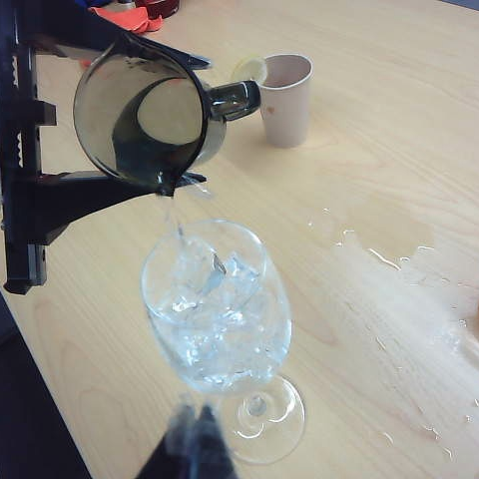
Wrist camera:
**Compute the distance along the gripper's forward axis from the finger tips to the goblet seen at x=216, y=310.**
0.124 meters

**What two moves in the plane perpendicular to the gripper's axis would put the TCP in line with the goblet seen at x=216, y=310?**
Left by 0.007 meters; down by 0.078 meters

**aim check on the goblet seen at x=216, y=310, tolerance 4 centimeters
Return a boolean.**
False

